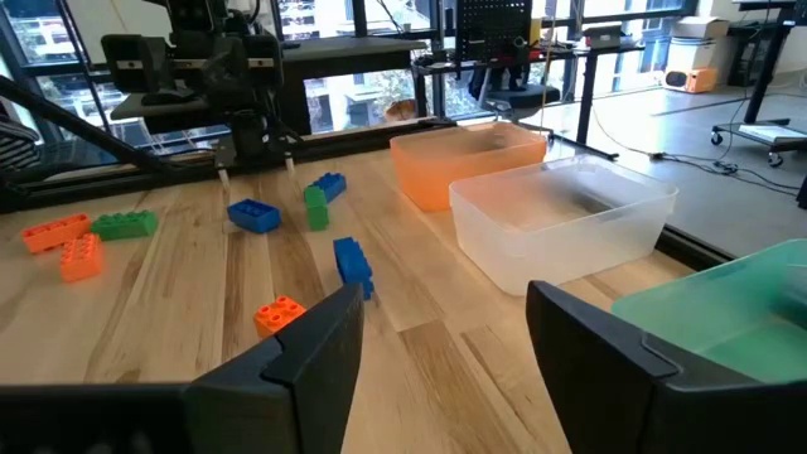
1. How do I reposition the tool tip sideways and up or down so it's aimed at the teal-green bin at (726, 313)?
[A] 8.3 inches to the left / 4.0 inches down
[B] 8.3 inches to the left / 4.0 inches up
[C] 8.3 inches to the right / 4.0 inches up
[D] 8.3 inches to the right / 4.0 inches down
[D] 8.3 inches to the right / 4.0 inches down
